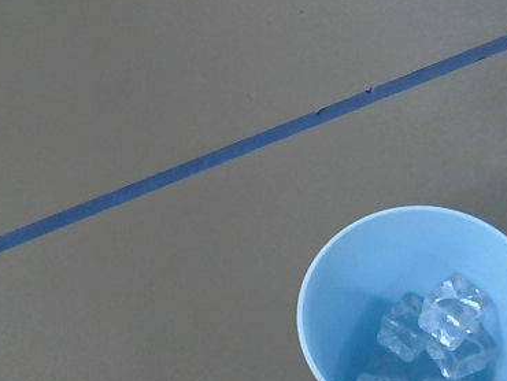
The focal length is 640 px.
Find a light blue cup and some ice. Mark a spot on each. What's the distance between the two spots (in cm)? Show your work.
Light blue cup: at (395, 252), depth: about 22.5 cm
Ice: at (454, 307), depth: about 23.2 cm
Difference in the image plane: about 3.0 cm
Depth difference = 23.2 - 22.5 = 0.7 cm
Straight-line distance = sqrt(difference in the image plane^2 + depth difference^2) = sqrt(3.0^2 + 0.7^2) = 3.1 cm
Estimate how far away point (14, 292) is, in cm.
30.7
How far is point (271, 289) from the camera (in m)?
0.30
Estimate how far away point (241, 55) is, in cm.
37.3
